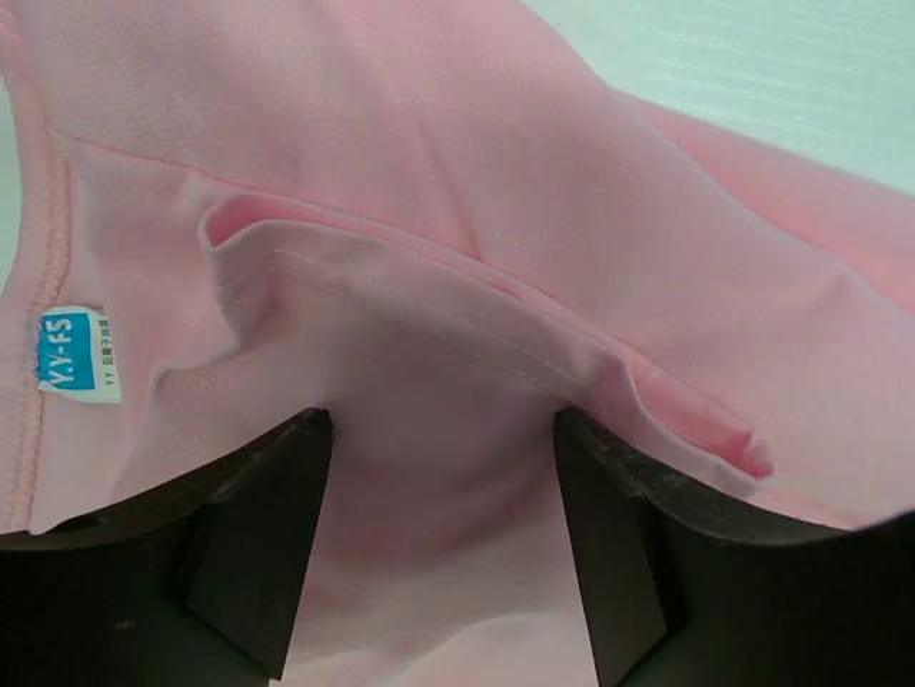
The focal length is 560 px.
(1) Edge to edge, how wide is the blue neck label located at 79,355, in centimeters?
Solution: 1.9 cm or so.
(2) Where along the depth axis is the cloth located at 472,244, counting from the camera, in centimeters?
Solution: 13.3 cm or so.
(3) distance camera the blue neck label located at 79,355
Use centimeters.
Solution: Depth: 13.8 cm.
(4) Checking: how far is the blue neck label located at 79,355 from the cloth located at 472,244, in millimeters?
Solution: ~101 mm
